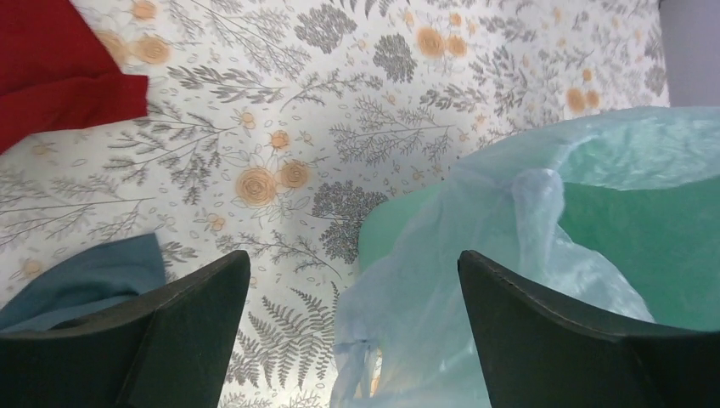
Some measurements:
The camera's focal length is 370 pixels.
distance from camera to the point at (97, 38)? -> Around 319 millimeters
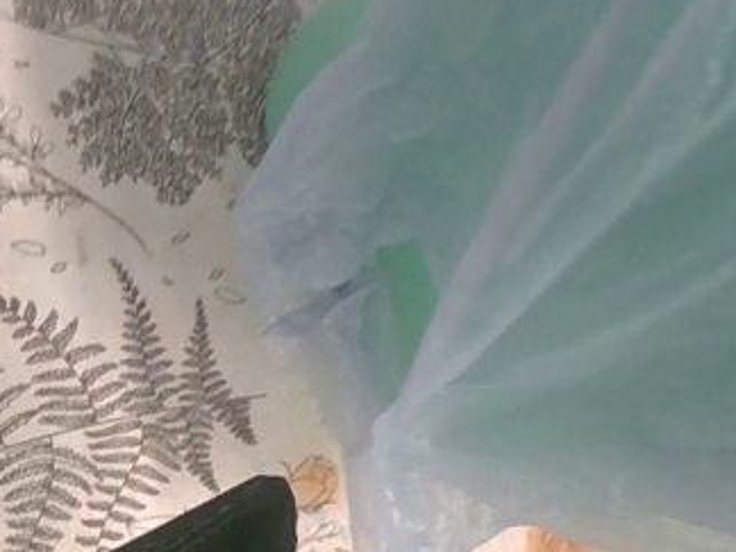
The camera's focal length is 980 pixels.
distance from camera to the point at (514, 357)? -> Around 211 millimeters
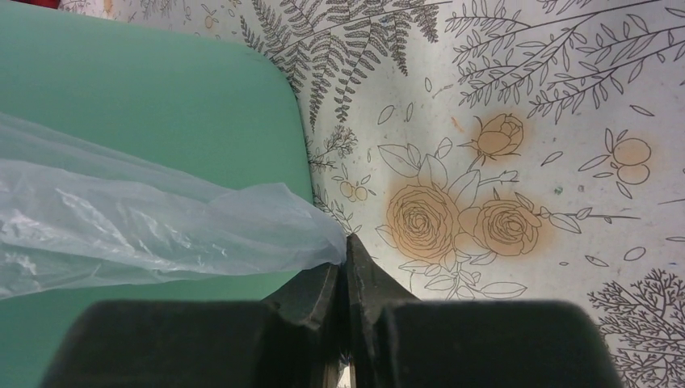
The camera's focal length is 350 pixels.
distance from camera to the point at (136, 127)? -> Around 137 millimeters
